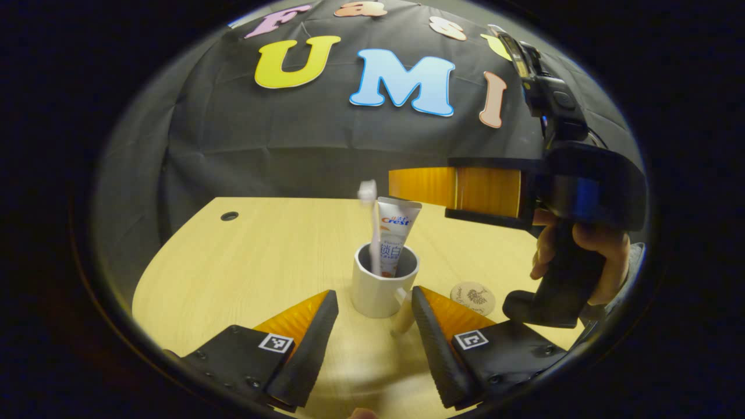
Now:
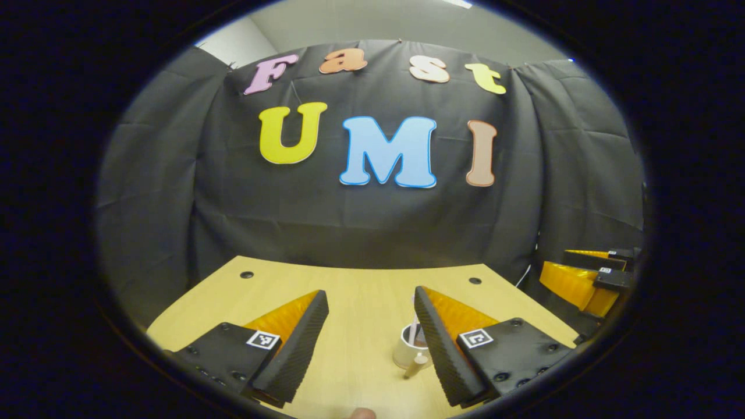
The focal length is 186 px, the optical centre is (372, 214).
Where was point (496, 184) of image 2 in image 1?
[502, 128]
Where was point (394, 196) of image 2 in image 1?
[410, 120]
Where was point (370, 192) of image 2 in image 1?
[383, 114]
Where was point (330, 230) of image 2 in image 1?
[332, 151]
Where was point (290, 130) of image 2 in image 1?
[294, 58]
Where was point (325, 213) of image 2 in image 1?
[329, 132]
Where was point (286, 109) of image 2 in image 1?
[293, 42]
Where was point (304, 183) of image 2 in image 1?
[307, 101]
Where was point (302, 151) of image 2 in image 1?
[307, 74]
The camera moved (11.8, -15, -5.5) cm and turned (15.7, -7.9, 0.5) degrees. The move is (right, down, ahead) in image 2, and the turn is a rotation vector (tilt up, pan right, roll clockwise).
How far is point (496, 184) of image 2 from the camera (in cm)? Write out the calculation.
Match in image 1: (502, 128)
Lens distortion: too large to triangulate
Depth: about 70.6 cm
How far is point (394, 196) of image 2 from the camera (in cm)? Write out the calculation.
Match in image 1: (410, 120)
Lens distortion: too large to triangulate
Depth: about 71.6 cm
